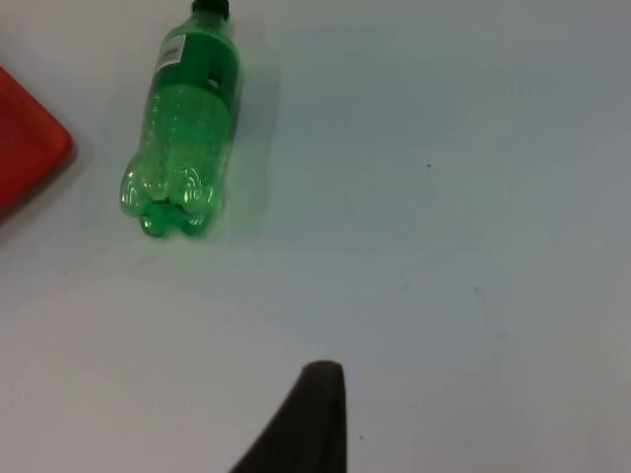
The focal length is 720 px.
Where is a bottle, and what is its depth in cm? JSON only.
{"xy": [171, 188], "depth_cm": 46.6}
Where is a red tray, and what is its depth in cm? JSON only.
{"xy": [36, 143], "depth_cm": 55.1}
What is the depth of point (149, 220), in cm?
47.3
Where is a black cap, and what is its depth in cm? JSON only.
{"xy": [208, 1], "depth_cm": 59.9}
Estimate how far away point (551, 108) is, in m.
0.564
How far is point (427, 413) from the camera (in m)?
0.408
